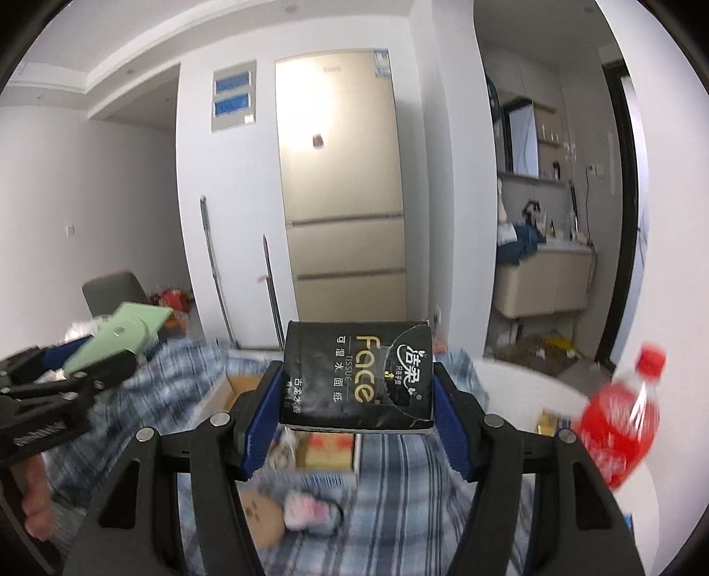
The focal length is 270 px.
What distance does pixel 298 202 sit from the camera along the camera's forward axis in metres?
1.120

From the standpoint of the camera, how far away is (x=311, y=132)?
101.2cm

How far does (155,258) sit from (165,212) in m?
0.644

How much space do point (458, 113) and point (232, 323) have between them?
1.984 meters

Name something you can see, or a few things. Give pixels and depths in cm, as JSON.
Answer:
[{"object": "black tissue pack", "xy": [357, 377], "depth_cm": 10.4}]

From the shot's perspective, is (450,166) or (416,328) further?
(450,166)

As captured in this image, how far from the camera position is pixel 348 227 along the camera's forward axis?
115.6 cm

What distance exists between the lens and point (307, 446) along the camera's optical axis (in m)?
0.334

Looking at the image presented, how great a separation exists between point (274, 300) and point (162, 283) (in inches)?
94.63

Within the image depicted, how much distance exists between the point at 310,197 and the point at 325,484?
1.075 metres

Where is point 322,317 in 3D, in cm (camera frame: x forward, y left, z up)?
(130.1, 14.7, -10.5)

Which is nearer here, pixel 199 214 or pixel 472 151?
pixel 472 151

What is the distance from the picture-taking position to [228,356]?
1.826 ft

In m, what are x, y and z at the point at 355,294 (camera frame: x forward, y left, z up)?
(1.260, -0.007, 0.005)

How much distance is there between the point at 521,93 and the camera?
4.125 feet

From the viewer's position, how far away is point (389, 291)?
4.102 feet

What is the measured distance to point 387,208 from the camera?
3.689ft
